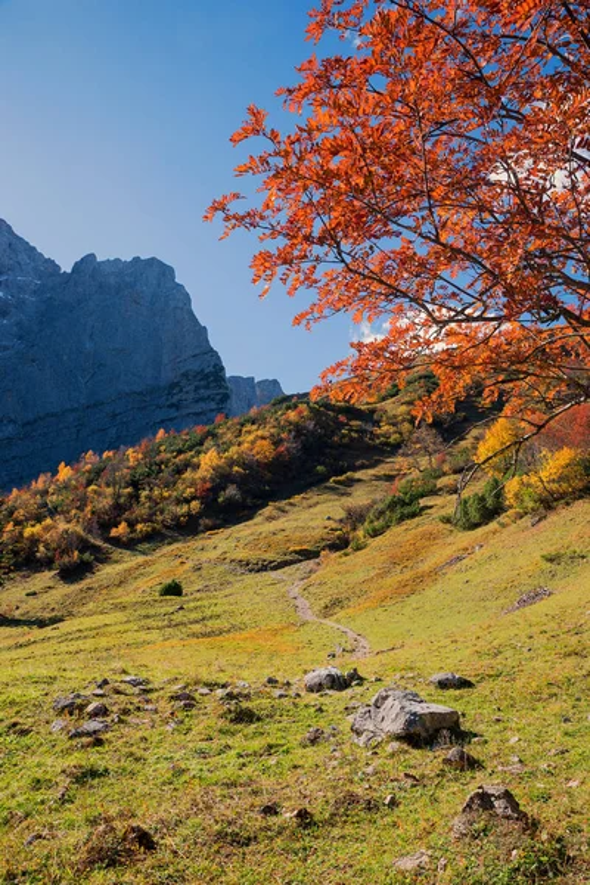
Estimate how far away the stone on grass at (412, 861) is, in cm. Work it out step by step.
Opposite edges: (396, 869), (430, 856)
Physical span ≈ 37.1 cm
Span in pixels = √((430 − 396)² + (869 − 856)²) = 36 px
Focal length ≈ 500 px
Distance = focal length × physical span / span in pixels = 500 × 37.1 / 36 = 515.3 cm
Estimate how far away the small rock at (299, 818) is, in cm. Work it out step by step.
Opposite edges: (285, 817), (313, 817)
Physical span ≈ 33.0 cm
Span in pixels = 313 − 285 = 28 px
Distance = focal length × physical span / span in pixels = 500 × 33.0 / 28 = 589.3 cm
